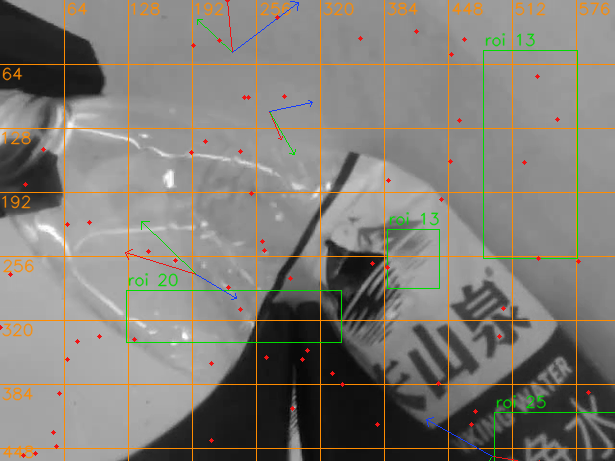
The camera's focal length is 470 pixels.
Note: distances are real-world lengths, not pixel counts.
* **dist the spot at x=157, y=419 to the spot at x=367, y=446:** 112 millimeters
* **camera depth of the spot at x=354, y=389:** 78 millimeters
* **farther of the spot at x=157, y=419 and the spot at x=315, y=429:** The spot at x=157, y=419
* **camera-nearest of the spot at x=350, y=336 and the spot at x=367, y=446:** The spot at x=367, y=446
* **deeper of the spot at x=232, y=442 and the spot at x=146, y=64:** The spot at x=146, y=64
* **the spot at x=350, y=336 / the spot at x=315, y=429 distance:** 27 millimeters
